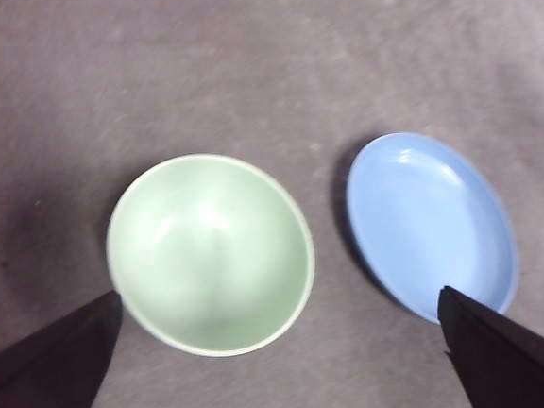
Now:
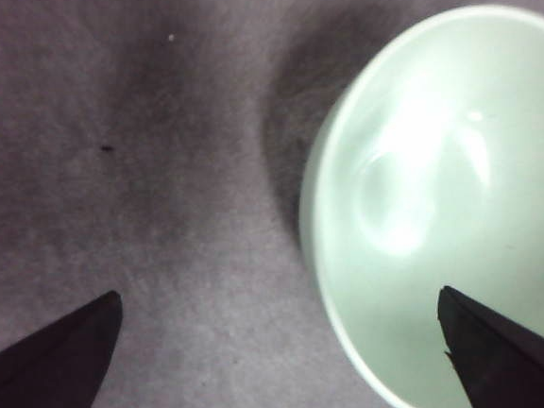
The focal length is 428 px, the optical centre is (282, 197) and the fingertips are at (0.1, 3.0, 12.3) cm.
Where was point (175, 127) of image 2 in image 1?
[43, 247]
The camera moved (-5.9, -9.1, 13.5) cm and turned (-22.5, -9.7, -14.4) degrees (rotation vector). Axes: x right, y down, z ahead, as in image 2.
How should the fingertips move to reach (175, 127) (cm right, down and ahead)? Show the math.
Match in image 1: (43, 247)
Lens distortion: small
Corrected for the turn = (43, 247) rotated by (22.5, 9.7, 14.4) degrees = (137, 27)
Disparity in y = 27 − 127 = -100 px
Pixels from centre = 27 − 197 = -170 px
Depth = (focal length × move down − pixels from centre × move ahead) / disparity = (428 × (-9.1) − (-170) × 13.5) / (-100) = (-3894.8 − (-2295)) / (-100) = -1599.8 / (-100) = 16.0 cm
Right of the camera = (x − centre x) × depth / focal length = (175 − 282) × 16.0 / 428 = -4.0 cm
Down from the camera = (y − centre y) × depth / focal length = (127 − 197) × 16.0 / 428 = -2.6 cm
From the fingertips = (right, down, depth) − fingertips = (-4.0, -2.6, 16.0) − (0.1, 3.0, 12.3) = (-4.1, -5.6, 3.7) cm
Would the fingertips close on that exact spot? no
